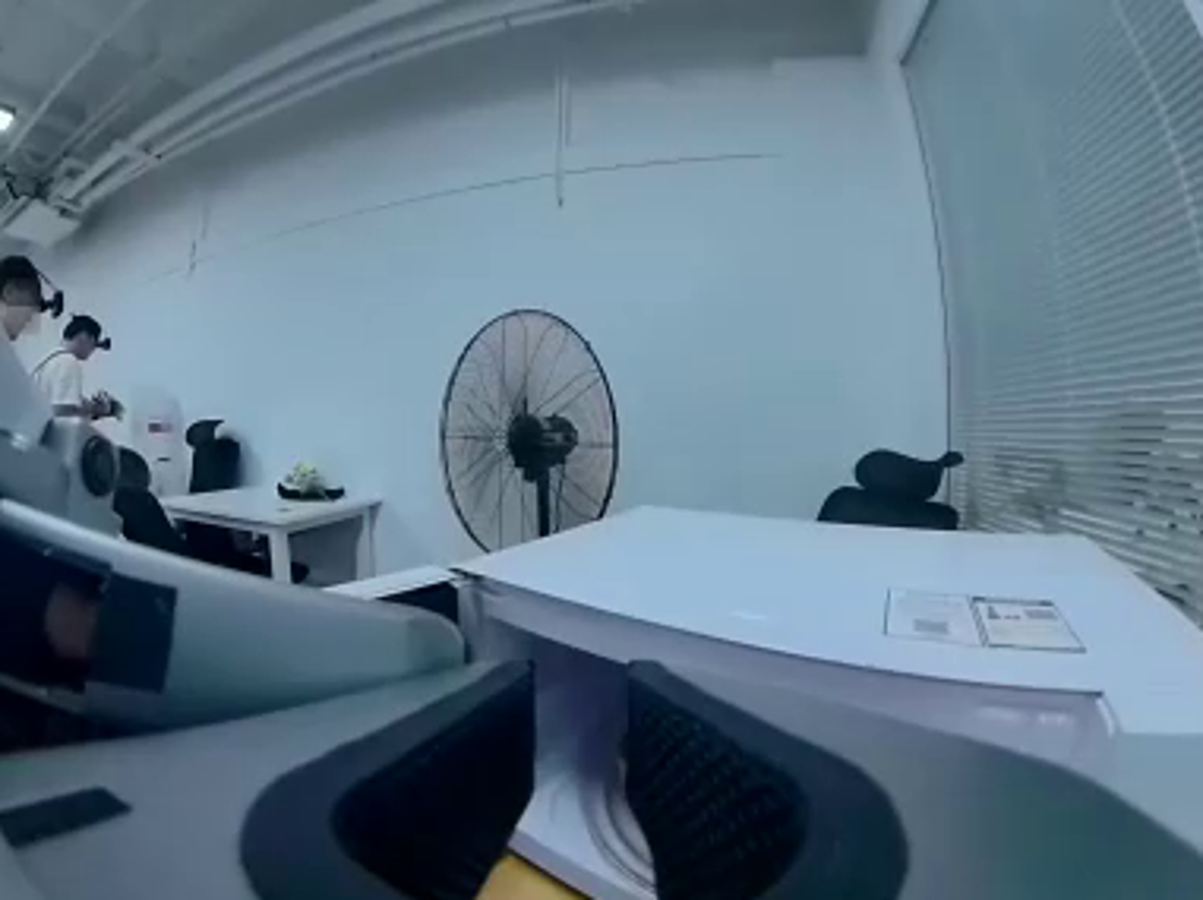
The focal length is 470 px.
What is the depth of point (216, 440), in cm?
211.1
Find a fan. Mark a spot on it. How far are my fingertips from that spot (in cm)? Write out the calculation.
Where the fingertips would meet: at (562, 638), depth ≈ 10.7 cm
Fan: at (532, 424), depth ≈ 141.0 cm
Forward = object depth − fingertip depth = 141.0 − 10.7 = 130.3 cm
Right of the fingertips ≈ -17.3 cm
Down from the fingertips ≈ -2.2 cm
Distance = √(forward² + right² + down²) = √(130.3² + (-17.3)² + (-2.2)²) = 131.5 cm
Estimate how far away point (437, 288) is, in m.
1.969
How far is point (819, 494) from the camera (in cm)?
155.5
